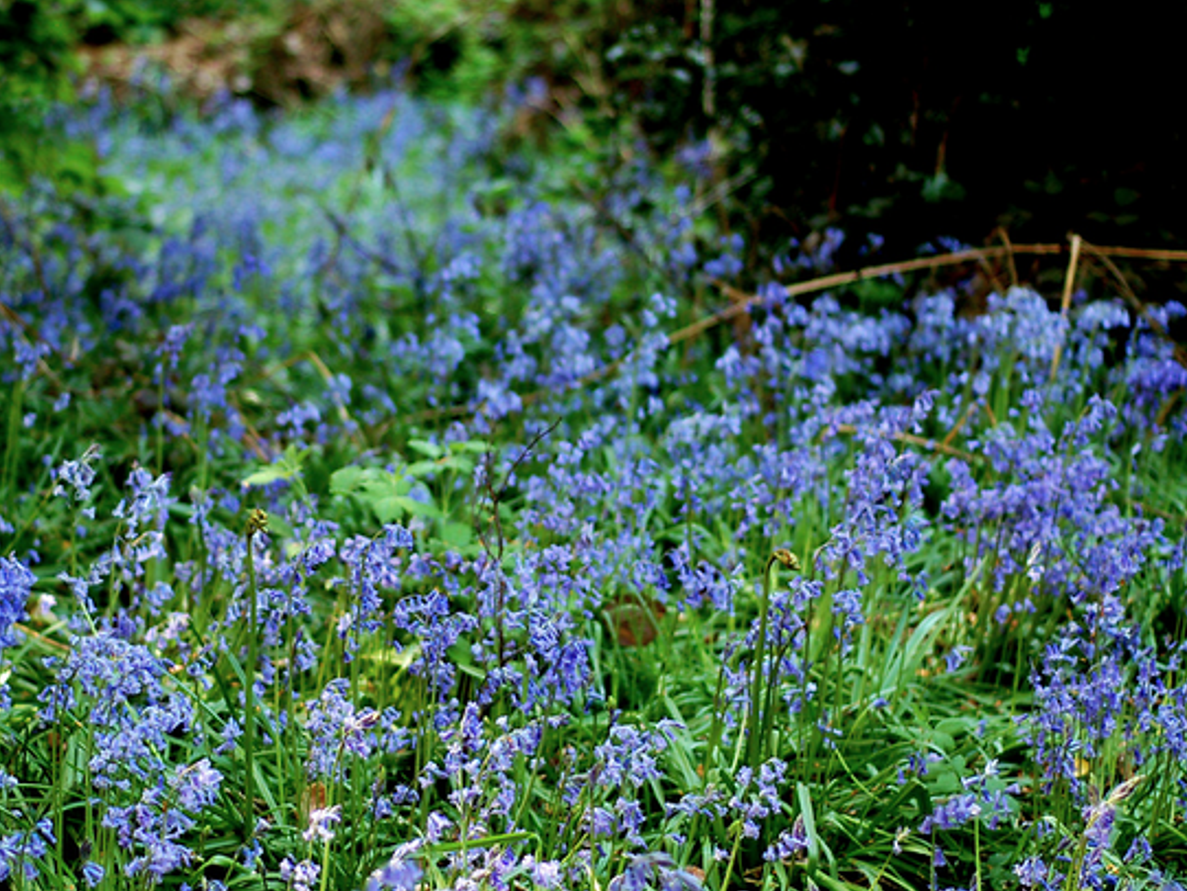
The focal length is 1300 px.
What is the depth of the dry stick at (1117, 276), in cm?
445.7
